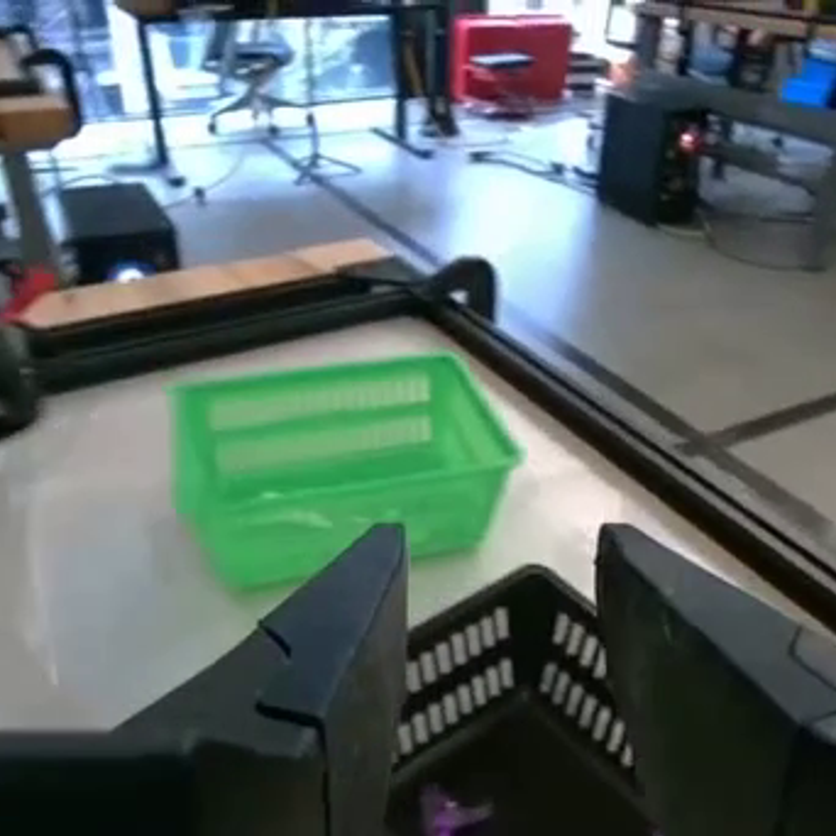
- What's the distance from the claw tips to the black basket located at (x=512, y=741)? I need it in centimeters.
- 20.8 cm.
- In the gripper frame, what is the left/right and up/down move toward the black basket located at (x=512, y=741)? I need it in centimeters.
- Right by 1.4 cm, then down by 15.4 cm.
